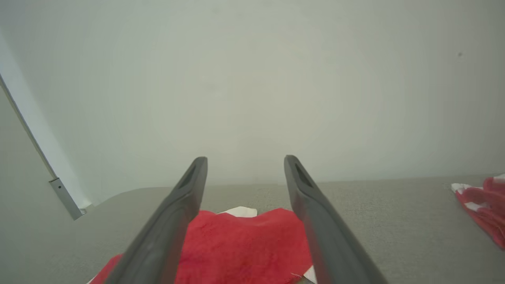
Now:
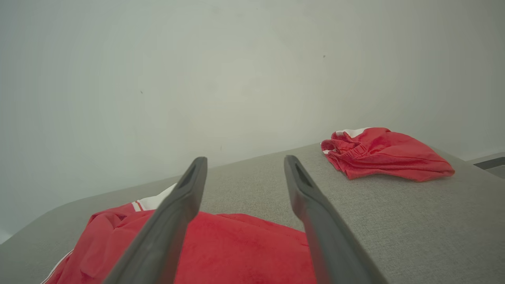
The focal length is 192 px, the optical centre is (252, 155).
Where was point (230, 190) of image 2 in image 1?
hidden
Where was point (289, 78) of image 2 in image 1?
[400, 83]
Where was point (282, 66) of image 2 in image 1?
[393, 67]
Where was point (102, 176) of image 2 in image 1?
[169, 172]
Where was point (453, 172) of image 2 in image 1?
out of view
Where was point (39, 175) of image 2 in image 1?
[118, 162]
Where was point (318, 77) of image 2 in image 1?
[446, 83]
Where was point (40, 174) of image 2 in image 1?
[119, 161]
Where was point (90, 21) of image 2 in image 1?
[174, 15]
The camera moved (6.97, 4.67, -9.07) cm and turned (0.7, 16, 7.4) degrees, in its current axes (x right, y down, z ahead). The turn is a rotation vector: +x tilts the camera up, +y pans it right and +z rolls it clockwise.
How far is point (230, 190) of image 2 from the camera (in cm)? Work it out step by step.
In image 1: hidden, so can't triangulate
Depth: about 37.7 cm
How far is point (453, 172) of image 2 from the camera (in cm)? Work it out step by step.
In image 1: out of view, so can't triangulate
Depth: about 27.2 cm
